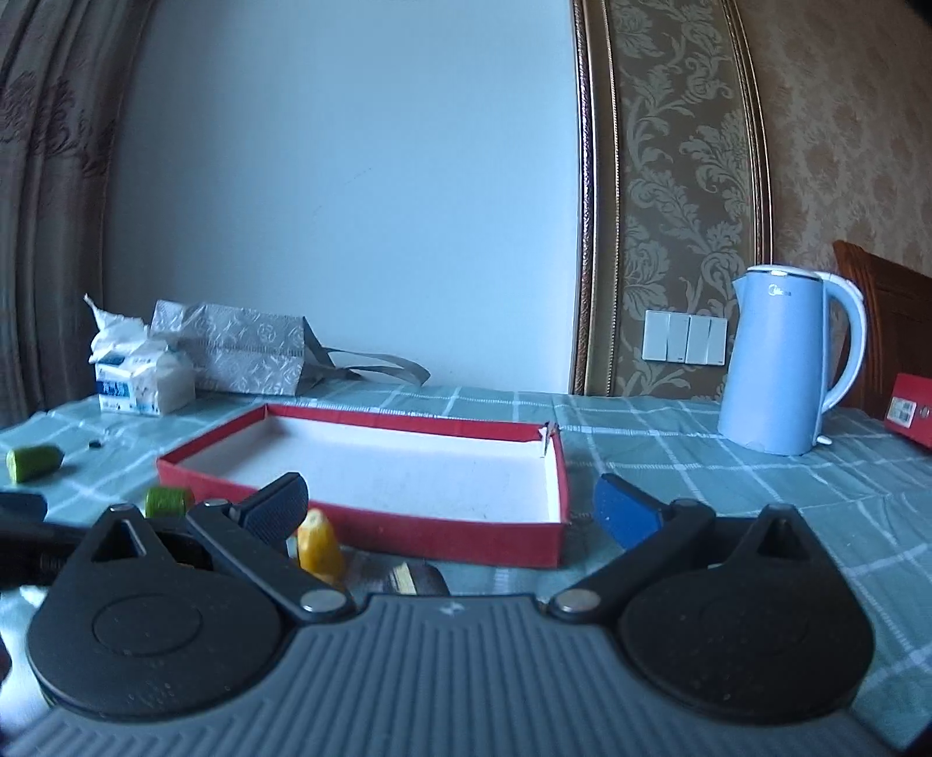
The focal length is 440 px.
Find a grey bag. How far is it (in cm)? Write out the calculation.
Position in the image: (244, 350)
Endpoints: (285, 394), (294, 316)
Size in pixels = sqrt((294 - 285)**2 + (394 - 316)**2) = 79 px
Actual size ~ 11.1 cm
Depth = focal length * actual size / size in pixels = 440 * 11.1 / 79 = 61.8 cm
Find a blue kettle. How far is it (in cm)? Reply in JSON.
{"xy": [778, 395], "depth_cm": 42.4}
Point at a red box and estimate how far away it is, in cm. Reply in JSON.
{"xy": [402, 484], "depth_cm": 36.3}
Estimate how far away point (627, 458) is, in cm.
43.3
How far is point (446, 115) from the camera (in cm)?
78.1
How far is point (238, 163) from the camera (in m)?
0.858
